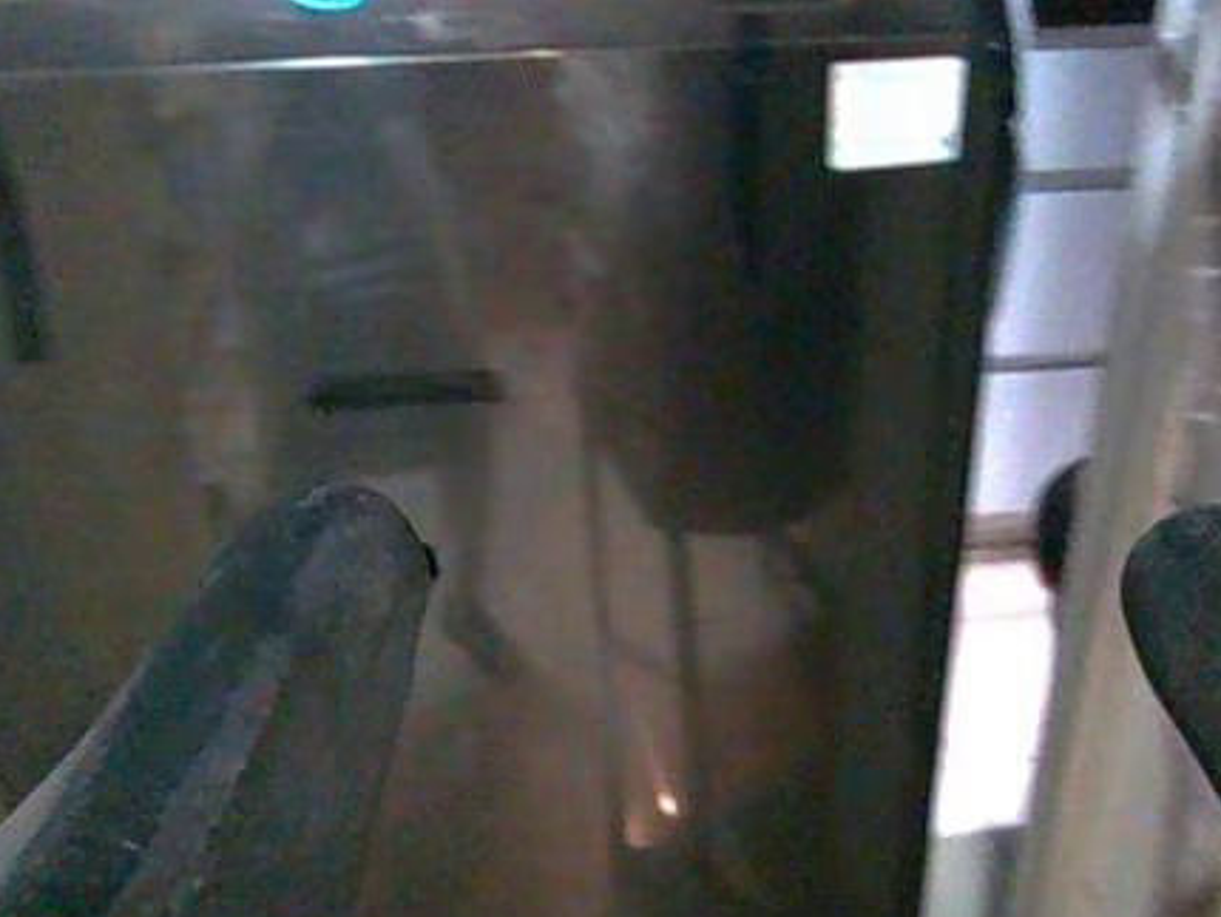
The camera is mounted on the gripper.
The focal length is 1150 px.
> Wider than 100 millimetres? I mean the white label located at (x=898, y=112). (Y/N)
N
